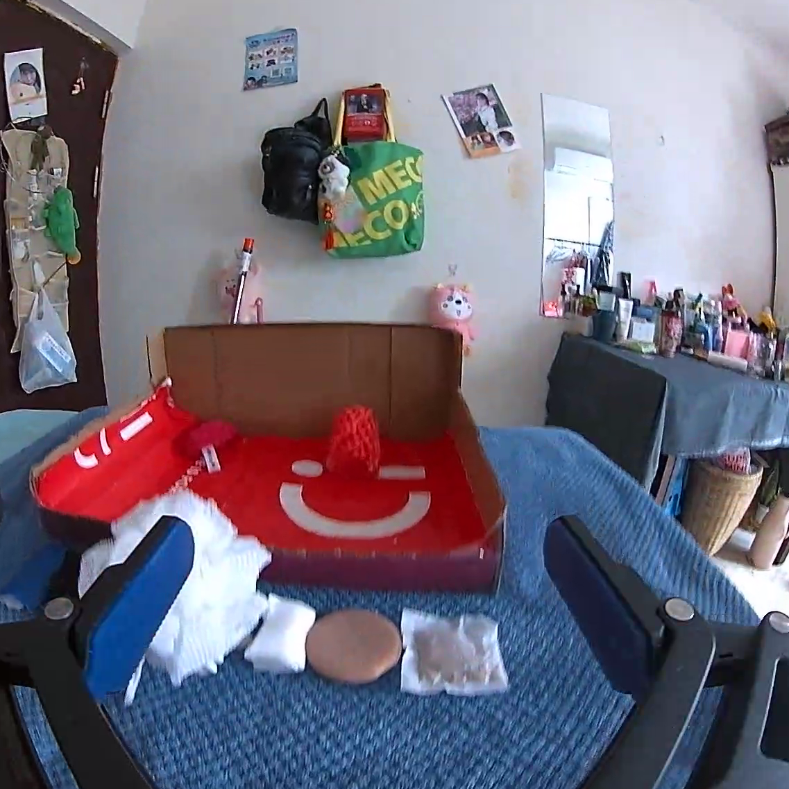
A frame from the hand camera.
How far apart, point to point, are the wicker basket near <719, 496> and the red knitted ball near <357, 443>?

143.7 cm

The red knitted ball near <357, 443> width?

4.9 cm

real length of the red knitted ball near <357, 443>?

7.2 cm

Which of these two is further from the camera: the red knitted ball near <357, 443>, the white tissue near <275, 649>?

The red knitted ball

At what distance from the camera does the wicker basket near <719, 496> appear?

107.6 cm

